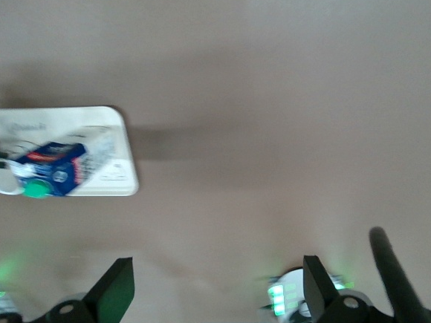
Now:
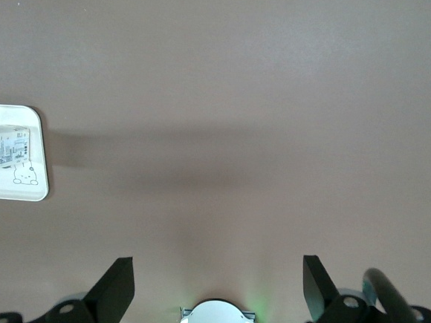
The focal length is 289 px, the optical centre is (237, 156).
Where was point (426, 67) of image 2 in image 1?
out of view
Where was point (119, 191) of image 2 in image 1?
[206, 180]
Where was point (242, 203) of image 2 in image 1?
[331, 181]
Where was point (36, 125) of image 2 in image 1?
[118, 124]
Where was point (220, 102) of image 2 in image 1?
[310, 85]
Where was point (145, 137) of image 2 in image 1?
[231, 126]
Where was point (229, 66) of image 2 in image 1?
[322, 45]
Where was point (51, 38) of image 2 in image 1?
[125, 32]
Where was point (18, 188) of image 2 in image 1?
[108, 185]
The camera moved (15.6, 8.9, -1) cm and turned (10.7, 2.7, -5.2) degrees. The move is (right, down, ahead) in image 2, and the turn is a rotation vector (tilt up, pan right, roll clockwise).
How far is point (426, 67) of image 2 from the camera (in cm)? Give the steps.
Match in image 1: out of view, so can't triangulate
Depth by eye ≈ 53.5 cm
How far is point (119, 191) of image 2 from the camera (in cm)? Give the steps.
Match in image 1: (206, 180)
Lens distortion: small
Corrected for the turn = (206, 180) rotated by (-10.7, -2.7, 5.2) degrees = (186, 232)
Parallax in x = 186 - 119 = 67 px
Pixels from centre = 186 - 237 = -51 px
Depth = (focal length · move right - pixels from centre · move ahead) / parallax = (289 · 15.6 - (-51) · (-1)) / 67 = (4508.4 - 51) / 67 = 4457.4 / 67 = 66.5 cm
